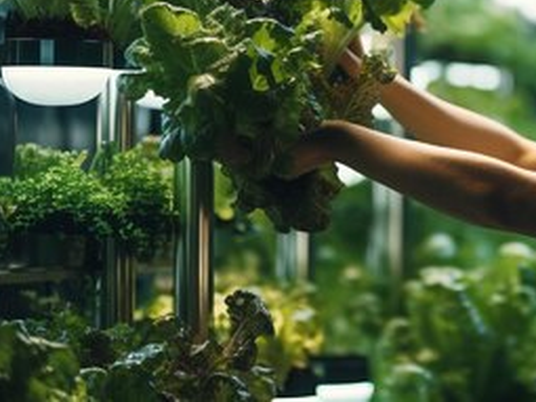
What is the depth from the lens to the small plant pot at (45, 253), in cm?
233.0
